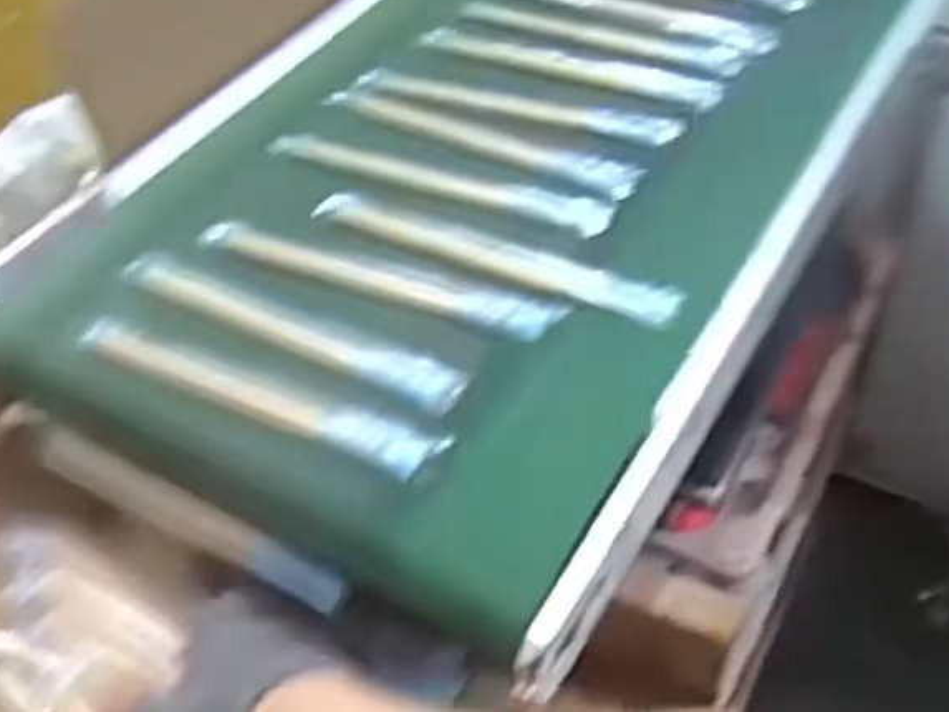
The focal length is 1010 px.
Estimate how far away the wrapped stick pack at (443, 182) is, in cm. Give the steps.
Opposite edges: (283, 136), (610, 224)
True span: about 21.4 cm
Span in the image = sqrt((610 - 283)^2 + (224 - 136)^2) = 339 px
Depth = focal length * true span / span in the image = 1010 * 21.4 / 339 = 63.8 cm
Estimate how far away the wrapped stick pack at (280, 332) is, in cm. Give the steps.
Opposite edges: (135, 260), (460, 399)
True span: about 19.5 cm
Span in the image = sqrt((460 - 135)^2 + (399 - 260)^2) = 353 px
Depth = focal length * true span / span in the image = 1010 * 19.5 / 353 = 55.8 cm
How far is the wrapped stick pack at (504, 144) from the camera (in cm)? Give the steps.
Opposite edges: (338, 91), (634, 189)
True span: about 20.5 cm
Span in the image = sqrt((634 - 338)^2 + (189 - 91)^2) = 312 px
Depth = focal length * true span / span in the image = 1010 * 20.5 / 312 = 66.4 cm
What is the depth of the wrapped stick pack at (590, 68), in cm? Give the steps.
Opposite edges: (428, 32), (719, 101)
True span: about 21.2 cm
Span in the image = sqrt((719 - 428)^2 + (101 - 32)^2) = 299 px
Depth = focal length * true span / span in the image = 1010 * 21.2 / 299 = 71.6 cm
